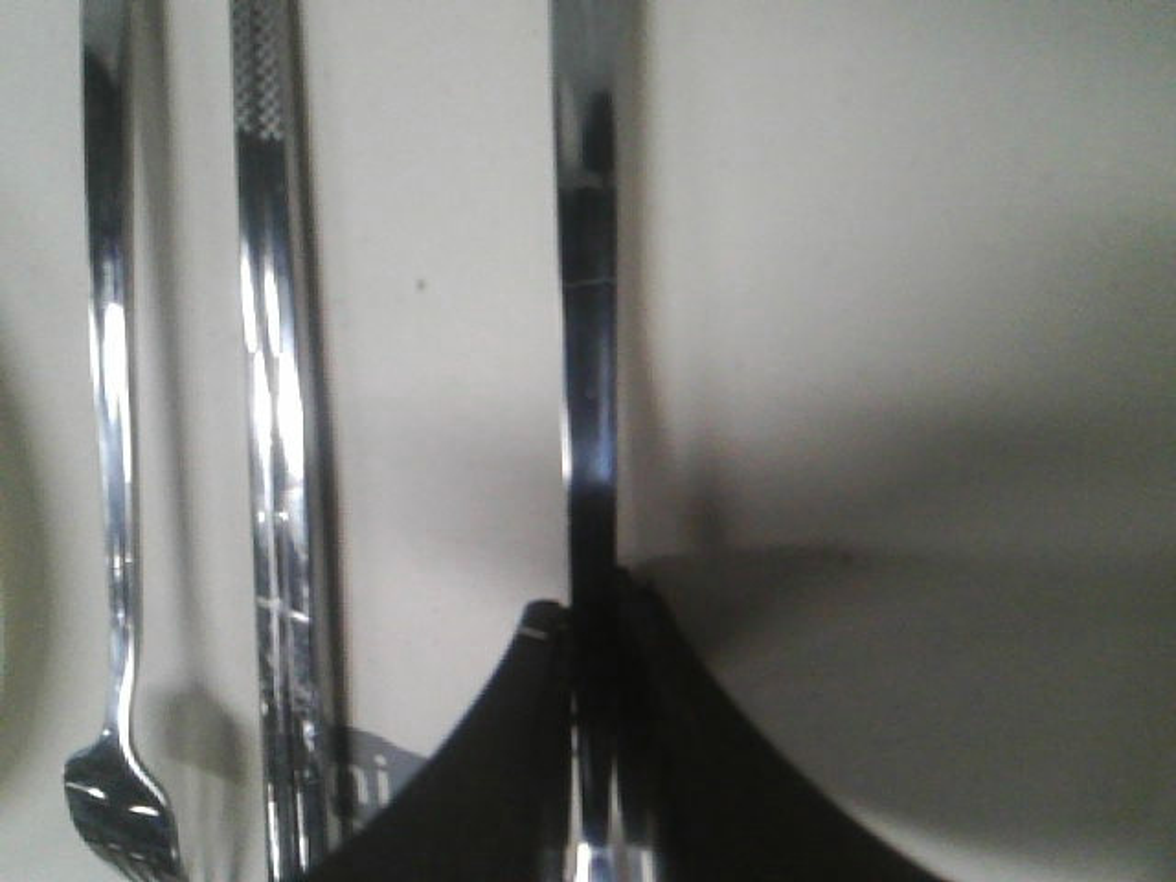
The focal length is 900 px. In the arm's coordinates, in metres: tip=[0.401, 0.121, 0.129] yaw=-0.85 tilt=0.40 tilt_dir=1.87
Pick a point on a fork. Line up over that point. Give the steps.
Fork: pixel (120, 809)
Going straight down, the gripper lands at: (632, 633)
Offset right in the picture ≈ -0.083 m
Offset up in the picture ≈ -0.035 m
Picture right, in the arm's axes = (cos(yaw), sin(yaw)) = (cos(-0.85), sin(-0.85)) = (0.660, -0.751)
Picture up, in the arm's axes = (-sin(yaw), cos(yaw)) = (0.751, 0.660)
Move = offset right × picture right + offset up × picture up = -0.083 × (0.660, -0.751) + (-0.035) × (0.751, 0.660) = (-0.081, 0.039) m
Goal = tip + move = (0.401, 0.121) + (-0.081, 0.039) = (0.320, 0.160) m
Distance to move = √((-0.081)² + 0.039²) = 0.090 m
Lined up already (within 0.02 m)? 0.090 ≥ 0.02, so no
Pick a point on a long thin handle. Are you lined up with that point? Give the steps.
Long thin handle: pixel (296, 653)
Going straight down, the gripper lands at: (632, 633)
Offset right in the picture ≈ -0.057 m
Offset up in the picture ≈ -0.011 m
Picture right, in the arm's axes = (cos(yaw), sin(yaw)) = (cos(-0.85), sin(-0.85)) = (0.660, -0.751)
Picture up, in the arm's axes = (-sin(yaw), cos(yaw)) = (0.751, 0.660)
Move = offset right × picture right + offset up × picture up = -0.057 × (0.660, -0.751) + (-0.011) × (0.751, 0.660) = (-0.046, 0.036) m
Goal = tip + move = (0.401, 0.121) + (-0.046, 0.036) = (0.355, 0.157) m
Distance to move = √((-0.046)² + 0.036²) = 0.058 m
Lined up (within 0.02 m)? 0.058 ≥ 0.02, so no
